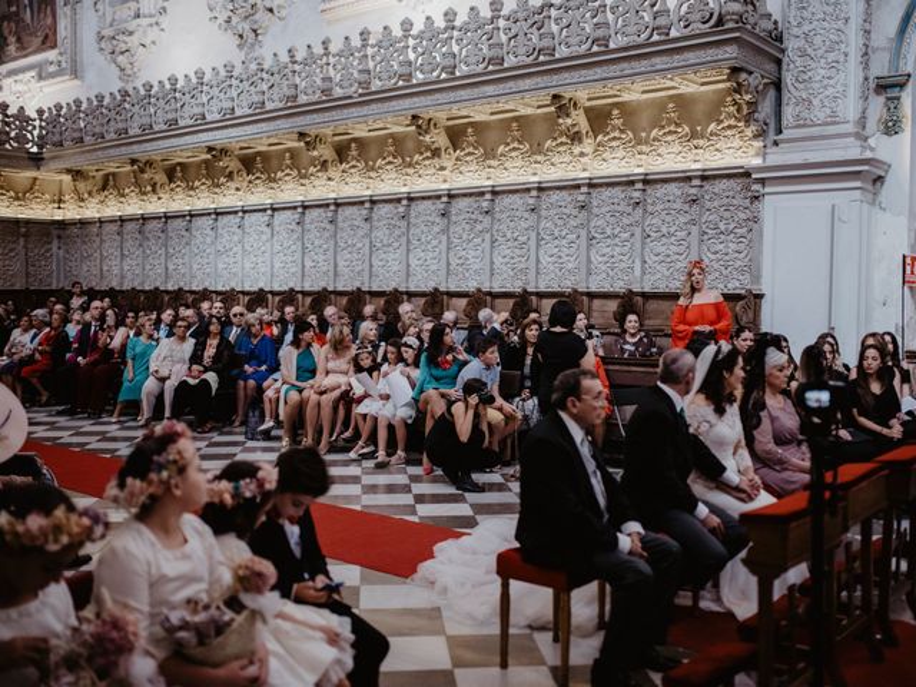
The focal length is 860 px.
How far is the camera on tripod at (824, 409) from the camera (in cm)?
290.6
